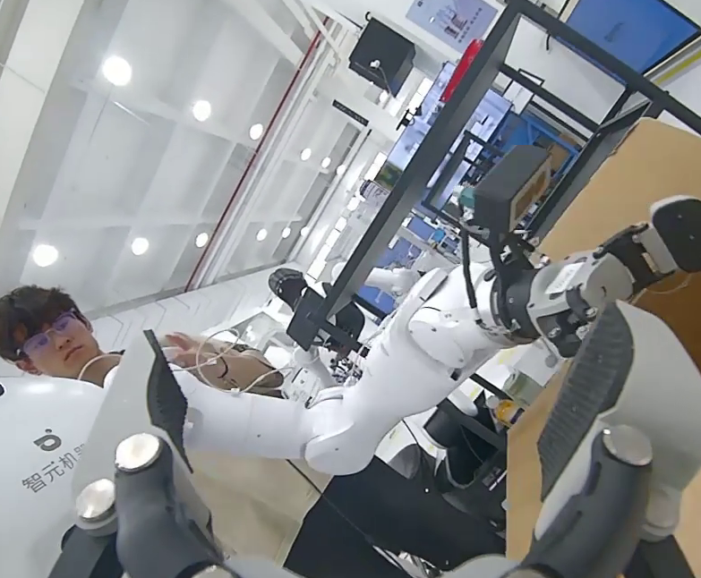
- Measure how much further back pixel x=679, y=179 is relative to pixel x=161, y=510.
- 29.2 cm
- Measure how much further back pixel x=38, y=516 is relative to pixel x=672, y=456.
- 26.8 cm
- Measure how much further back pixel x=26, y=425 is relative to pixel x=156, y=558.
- 32.4 cm
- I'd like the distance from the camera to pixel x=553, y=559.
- 6.2 cm
